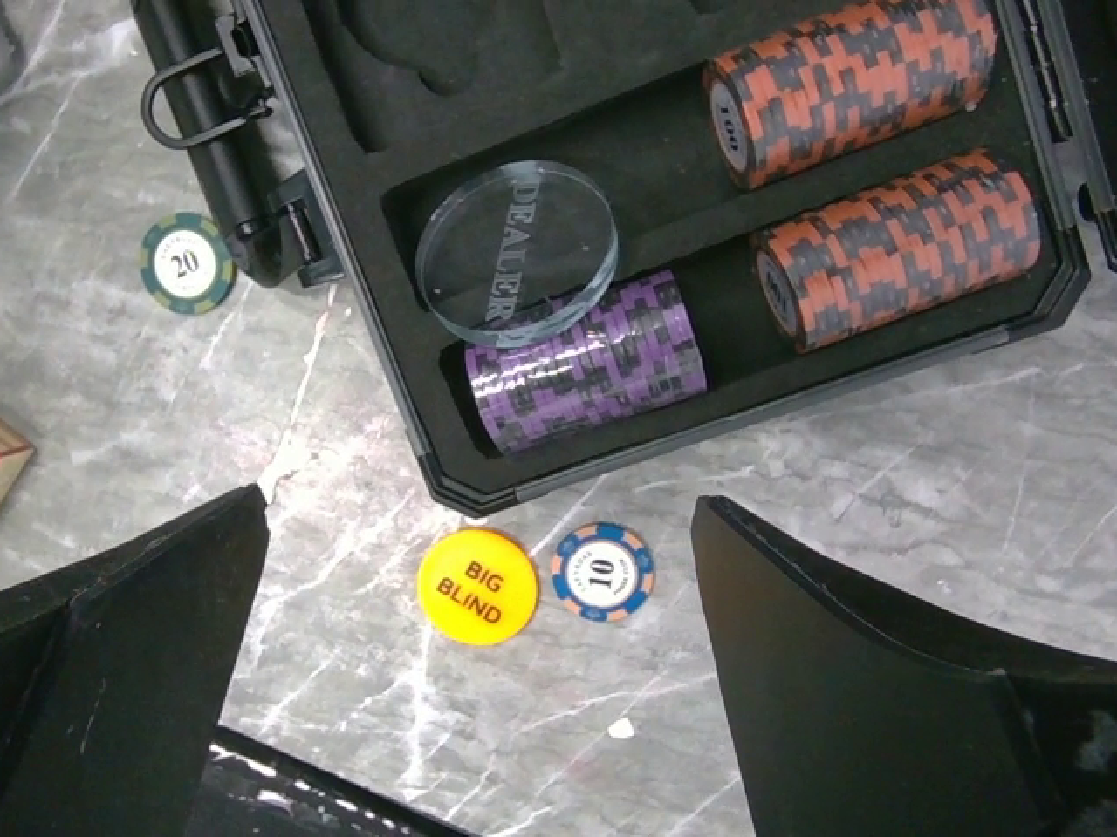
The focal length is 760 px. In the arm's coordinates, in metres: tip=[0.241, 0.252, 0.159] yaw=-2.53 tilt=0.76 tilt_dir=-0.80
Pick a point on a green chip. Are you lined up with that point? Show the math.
Green chip: at (184, 253)
Going straight down, the gripper lands at: (527, 441)
Error right in the image: about -0.144 m
Error up in the image: about 0.064 m
Image right, in the arm's axes = (cos(yaw), sin(yaw)) = (cos(-2.53), sin(-2.53)) = (-0.819, -0.574)
Image up, in the arm's axes = (-sin(yaw), cos(yaw)) = (0.574, -0.819)
Move = error right * image right + error up * image up = -0.144 * (-0.819, -0.574) + 0.064 * (0.574, -0.819) = (0.155, 0.030) m
New position = tip + move = (0.241, 0.252) + (0.155, 0.030) = (0.396, 0.282) m
Length of the move = sqrt(0.155^2 + 0.030^2) = 0.158 m
Lined up (within 0.02 m)? 0.158 >= 0.02, so no
